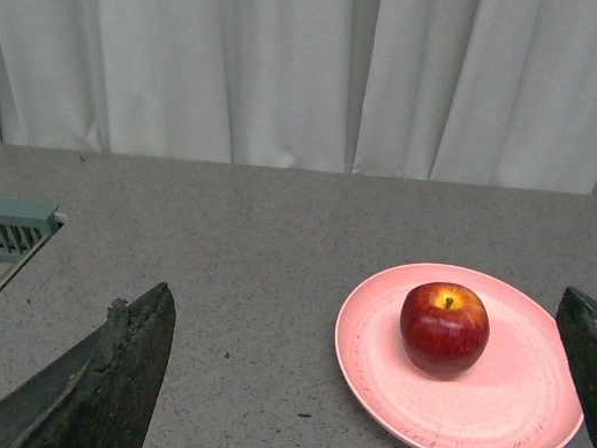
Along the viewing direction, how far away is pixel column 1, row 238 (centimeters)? 64.6 centimeters
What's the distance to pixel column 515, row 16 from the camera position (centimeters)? 58.3 centimeters
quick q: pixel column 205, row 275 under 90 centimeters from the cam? yes
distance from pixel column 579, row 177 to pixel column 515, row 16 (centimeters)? 29.1 centimeters
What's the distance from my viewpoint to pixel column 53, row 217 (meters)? 0.630 meters
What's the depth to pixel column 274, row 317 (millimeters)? 481 millimeters
